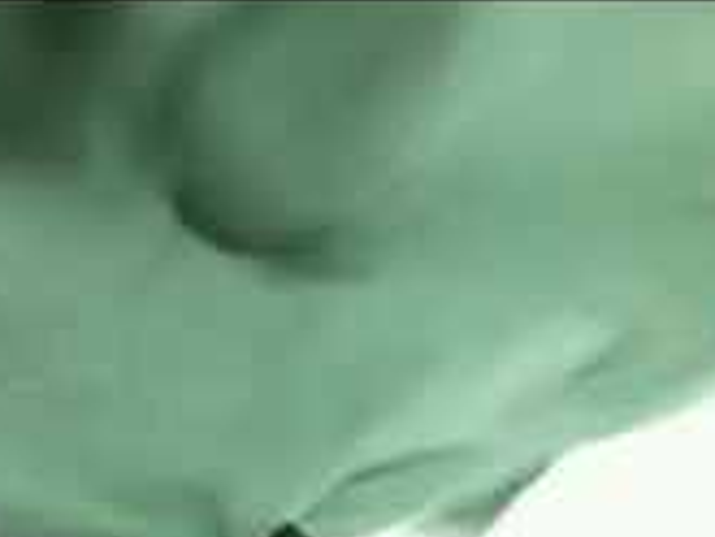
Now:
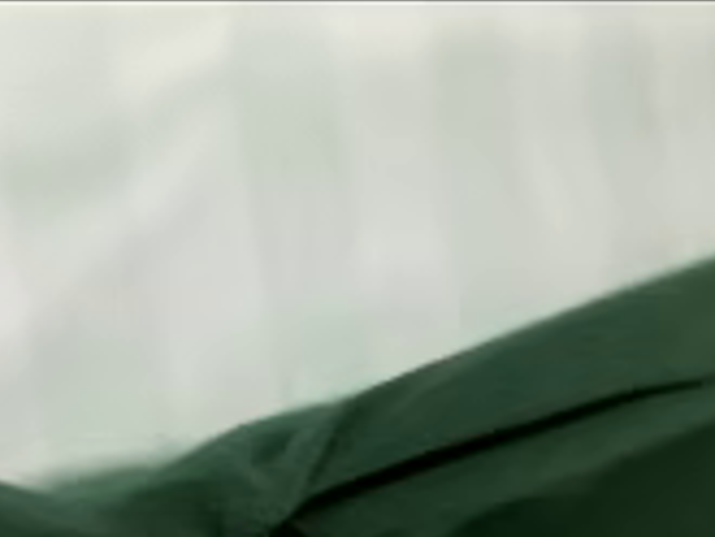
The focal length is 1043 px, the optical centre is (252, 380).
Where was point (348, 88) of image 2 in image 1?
out of view
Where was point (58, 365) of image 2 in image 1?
out of view
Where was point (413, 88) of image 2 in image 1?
out of view
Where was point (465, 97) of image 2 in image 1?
out of view
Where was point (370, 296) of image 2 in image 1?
out of view
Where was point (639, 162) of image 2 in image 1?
out of view
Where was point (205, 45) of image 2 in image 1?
out of view
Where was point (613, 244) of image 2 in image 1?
out of view
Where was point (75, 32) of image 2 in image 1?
out of view
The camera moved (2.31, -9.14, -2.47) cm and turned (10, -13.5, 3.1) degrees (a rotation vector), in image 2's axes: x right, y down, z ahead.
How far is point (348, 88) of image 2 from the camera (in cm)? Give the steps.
Same point in image 1: out of view, so can't triangulate
Estimated depth ≈ 34.6 cm
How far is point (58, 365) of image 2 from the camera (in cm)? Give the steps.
Same point in image 1: out of view, so can't triangulate
Estimated depth ≈ 29.7 cm
